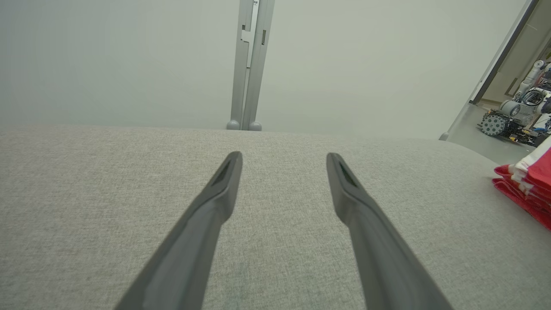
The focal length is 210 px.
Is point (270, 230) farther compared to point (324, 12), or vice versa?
point (324, 12)

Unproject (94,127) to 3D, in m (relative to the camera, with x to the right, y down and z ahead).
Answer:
(-0.256, -0.029, 0.286)

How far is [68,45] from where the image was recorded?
446 mm

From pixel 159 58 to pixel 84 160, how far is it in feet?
1.290

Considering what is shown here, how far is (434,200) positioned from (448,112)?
0.882 m

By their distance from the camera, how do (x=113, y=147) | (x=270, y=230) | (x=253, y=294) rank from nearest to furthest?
(x=253, y=294), (x=270, y=230), (x=113, y=147)

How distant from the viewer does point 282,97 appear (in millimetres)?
655

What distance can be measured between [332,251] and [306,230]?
2.7 centimetres

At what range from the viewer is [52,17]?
1.350 feet

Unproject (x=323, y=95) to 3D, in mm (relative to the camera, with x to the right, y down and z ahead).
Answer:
(154, -171, 687)

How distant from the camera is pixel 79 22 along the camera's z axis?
0.429 m

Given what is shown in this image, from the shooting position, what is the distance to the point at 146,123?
1.917ft

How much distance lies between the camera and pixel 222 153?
26.9 centimetres

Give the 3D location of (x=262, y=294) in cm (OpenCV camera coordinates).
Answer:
(-0.9, 9.7, 13.6)

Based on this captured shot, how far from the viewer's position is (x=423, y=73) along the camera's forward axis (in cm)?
75.1

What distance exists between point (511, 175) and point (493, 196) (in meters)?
0.065

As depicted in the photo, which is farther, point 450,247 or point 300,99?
point 300,99

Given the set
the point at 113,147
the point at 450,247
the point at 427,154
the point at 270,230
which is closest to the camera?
the point at 270,230

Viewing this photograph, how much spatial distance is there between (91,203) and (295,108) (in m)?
0.592

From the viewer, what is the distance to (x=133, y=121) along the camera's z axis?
574 mm

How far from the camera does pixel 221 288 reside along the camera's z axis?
135 mm

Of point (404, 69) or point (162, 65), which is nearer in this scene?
point (162, 65)

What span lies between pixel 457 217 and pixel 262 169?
241 millimetres
